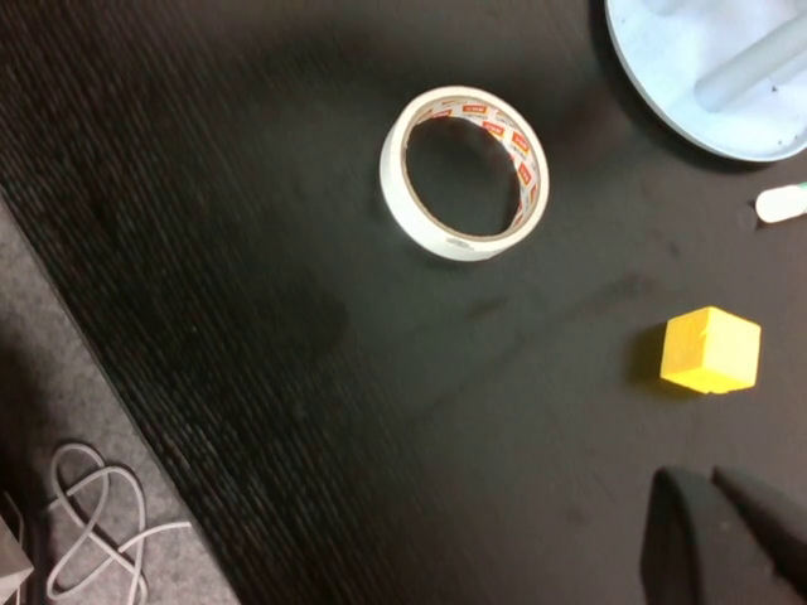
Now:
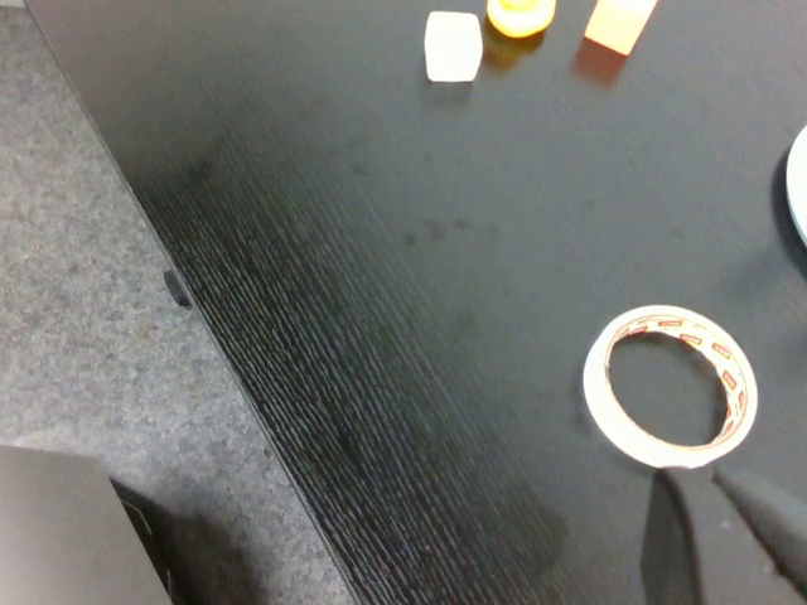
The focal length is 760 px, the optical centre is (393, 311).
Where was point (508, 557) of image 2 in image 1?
[283, 341]
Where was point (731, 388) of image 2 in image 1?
[525, 183]
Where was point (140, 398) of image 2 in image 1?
out of view
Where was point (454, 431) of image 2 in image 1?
[232, 207]
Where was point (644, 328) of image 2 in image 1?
[448, 112]
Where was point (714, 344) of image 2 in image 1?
[514, 135]
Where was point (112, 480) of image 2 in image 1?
out of view
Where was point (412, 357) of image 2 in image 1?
[187, 118]
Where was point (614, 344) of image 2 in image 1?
[415, 125]
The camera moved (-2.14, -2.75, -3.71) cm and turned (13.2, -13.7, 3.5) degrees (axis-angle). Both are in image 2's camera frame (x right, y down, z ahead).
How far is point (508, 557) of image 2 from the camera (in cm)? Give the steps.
In image 1: (283, 341)
Lens distortion: small
With the camera's turn undone = (283, 341) rotated by (-13.2, 13.7, -3.5) degrees = (473, 523)
Parallax in x = 473 - 508 = -35 px
Pixels from centre = 473 - 393 = 80 px
Depth = (focal length × move right - pixels from centre × move ahead) / parallax = (760 × (-2.14) - 80 × (-3.71)) / (-35) = (-1626.4 - (-296.8)) / (-35) = -1329.6 / (-35) = 38.0 cm
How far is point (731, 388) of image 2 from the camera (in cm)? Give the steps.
In image 1: (525, 183)
Lens distortion: small
With the camera's turn undone = (525, 183) rotated by (-13.2, 13.7, -3.5) degrees = (718, 343)
Parallax in y = 343 - 388 = -45 px
Pixels from centre = 343 - 311 = 32 px
Depth = (focal length × move down - pixels from centre × move ahead) / parallax = (760 × (-2.75) - 32 × (-3.71)) / (-45) = (-2090 - (-118.72)) / (-45) = -1971.28 / (-45) = 43.8 cm
